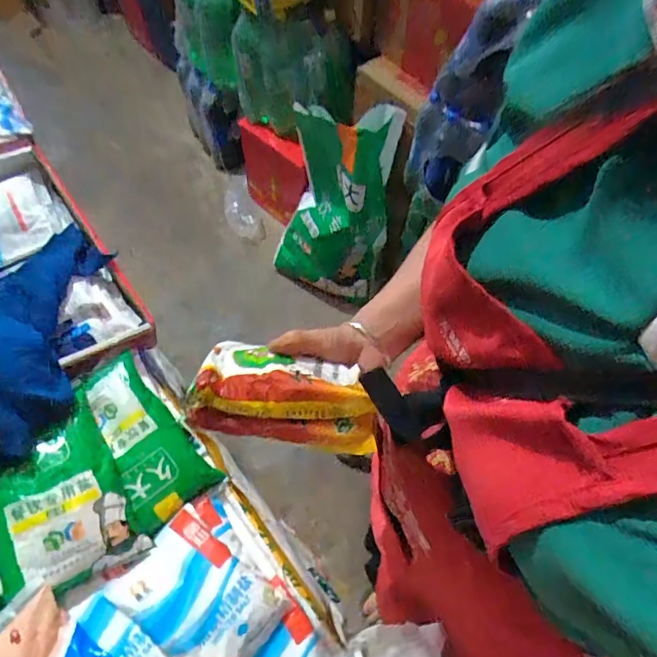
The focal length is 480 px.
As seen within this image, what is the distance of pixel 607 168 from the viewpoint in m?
0.206

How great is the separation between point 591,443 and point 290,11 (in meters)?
1.198

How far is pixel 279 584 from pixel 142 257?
1.069 metres

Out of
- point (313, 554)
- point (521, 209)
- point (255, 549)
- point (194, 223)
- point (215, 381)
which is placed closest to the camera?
point (521, 209)

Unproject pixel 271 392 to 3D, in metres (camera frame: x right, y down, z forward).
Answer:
(-0.040, 0.045, 0.336)

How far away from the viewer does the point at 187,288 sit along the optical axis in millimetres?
1458

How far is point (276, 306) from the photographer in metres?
1.642

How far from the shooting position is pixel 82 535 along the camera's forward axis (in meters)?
0.493

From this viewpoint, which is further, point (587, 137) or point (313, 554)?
point (313, 554)

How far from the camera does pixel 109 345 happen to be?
0.598 meters

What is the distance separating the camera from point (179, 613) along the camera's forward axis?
1.613ft

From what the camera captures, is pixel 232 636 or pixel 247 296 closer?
pixel 232 636

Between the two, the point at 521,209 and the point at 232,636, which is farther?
the point at 232,636

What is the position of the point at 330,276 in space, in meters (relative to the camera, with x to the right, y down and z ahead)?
(0.005, -0.149, 1.380)

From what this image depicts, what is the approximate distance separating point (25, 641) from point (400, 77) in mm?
1263

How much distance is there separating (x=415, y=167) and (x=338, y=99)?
0.535 m

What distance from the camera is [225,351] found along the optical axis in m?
0.387

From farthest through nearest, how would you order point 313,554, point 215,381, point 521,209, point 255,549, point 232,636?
point 313,554, point 255,549, point 232,636, point 215,381, point 521,209

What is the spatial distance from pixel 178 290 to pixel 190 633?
3.585 ft

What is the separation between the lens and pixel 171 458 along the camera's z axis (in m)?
0.566

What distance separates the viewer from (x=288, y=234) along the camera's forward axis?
4.454 feet

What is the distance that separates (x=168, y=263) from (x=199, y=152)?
455 mm

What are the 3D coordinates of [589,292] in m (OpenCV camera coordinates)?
(0.113, -0.016, 0.208)
